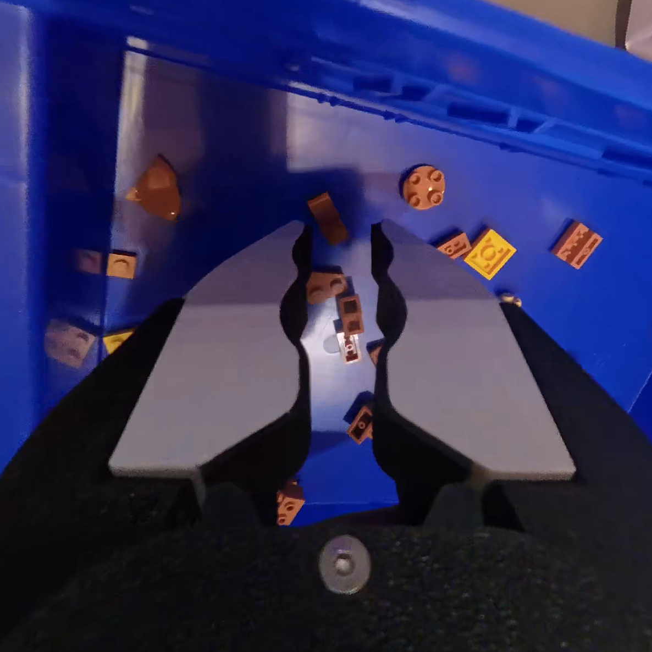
Input: Give the depth of pixel column 270, row 70 relative to the camera. In inches, please.
Output: It's roughly 4.0in from the lens.
Input: Pixel column 313, row 326 and pixel column 134, row 117: which one is nearer to the camera?
Output: Pixel column 134, row 117 is in front.
Input: From this vantage point, how far off is pixel column 487, row 409 in inches?
Output: Approximately 2.9in.
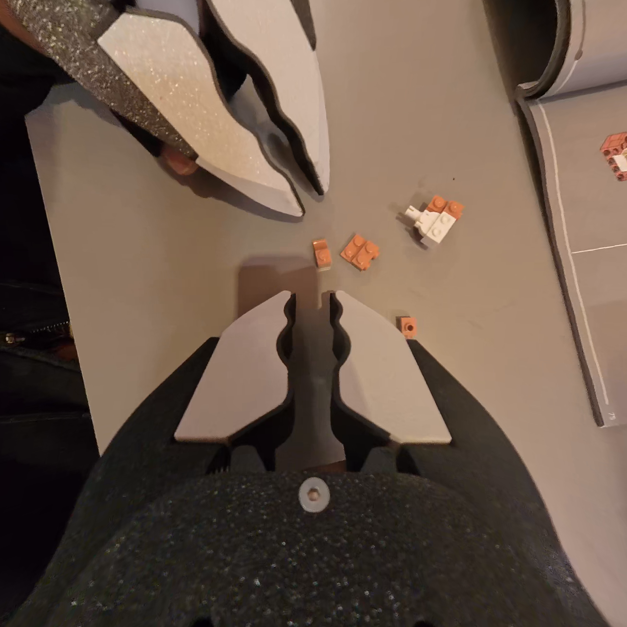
Input: Give the depth of pixel column 95, row 217 relative to the camera. In inches, please.
Output: It's roughly 6.5in from the lens.
Input: Pixel column 89, row 2 and pixel column 557, row 204: which one is nearer to the camera?
Output: Pixel column 89, row 2 is in front.
Input: From this vantage point, how far off is pixel column 295, row 349 in inches?
Output: Approximately 6.0in.
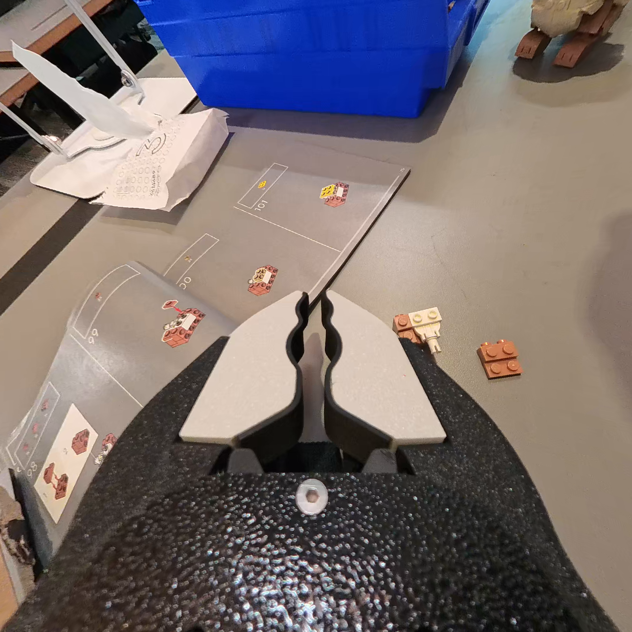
Input: Give the depth of pixel column 378, row 623 relative to the camera. In inches, please.
Output: It's roughly 1.4in from the lens.
Input: Pixel column 78, row 7 and pixel column 475, row 241: which one is nearer to the camera?
Output: Pixel column 475, row 241 is in front.
Input: From this vantage point, how far off is pixel column 430, row 101 in inches?
Output: Approximately 9.5in.
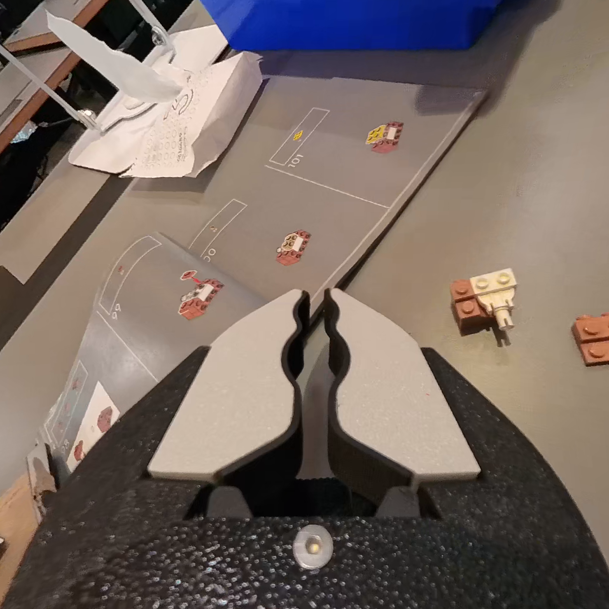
Input: Give the depth of pixel column 397, row 224 relative to the camera. In inches, please.
Output: It's roughly 7.3in from the lens.
Input: Pixel column 442, row 419 and pixel column 344, row 58: which one is nearer to the camera?
Output: Pixel column 442, row 419 is in front.
Input: From this vantage point, how far off is pixel column 482, row 184 in inches?
Output: Approximately 6.8in.
